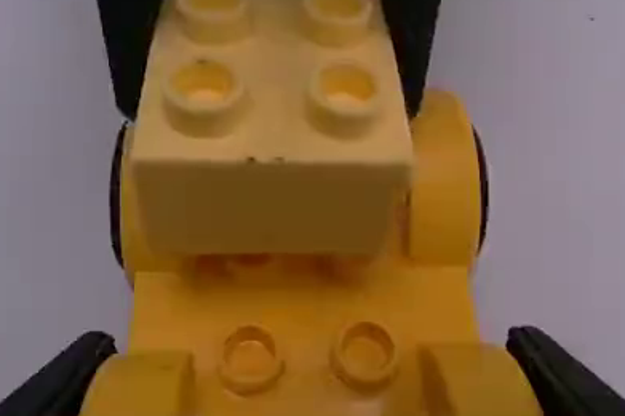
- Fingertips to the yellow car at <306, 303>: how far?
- 0.5 inches
